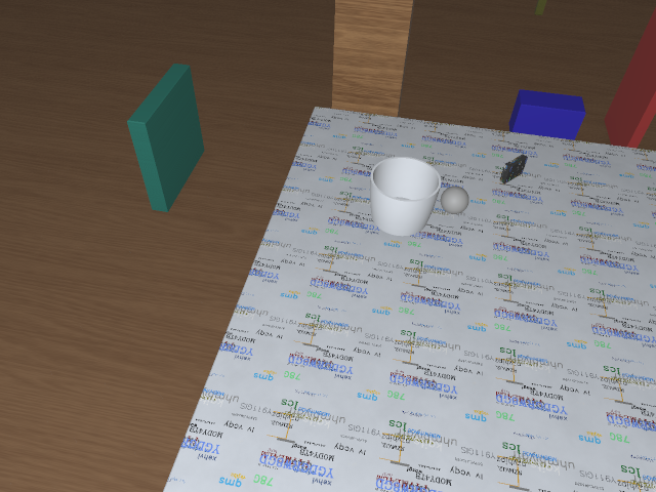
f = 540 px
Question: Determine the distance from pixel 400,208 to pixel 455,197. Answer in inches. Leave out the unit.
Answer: 5.5

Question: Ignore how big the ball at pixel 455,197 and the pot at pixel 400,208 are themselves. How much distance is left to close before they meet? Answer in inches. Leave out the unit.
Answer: 0.9

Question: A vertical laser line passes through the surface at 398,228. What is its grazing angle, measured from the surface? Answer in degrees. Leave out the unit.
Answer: 9

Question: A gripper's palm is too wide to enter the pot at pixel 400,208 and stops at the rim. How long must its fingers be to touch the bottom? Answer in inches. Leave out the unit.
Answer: 3.7

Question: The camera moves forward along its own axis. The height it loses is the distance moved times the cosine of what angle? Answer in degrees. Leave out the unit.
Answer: 43

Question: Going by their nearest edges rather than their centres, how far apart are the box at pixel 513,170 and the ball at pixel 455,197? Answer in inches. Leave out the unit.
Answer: 5.0

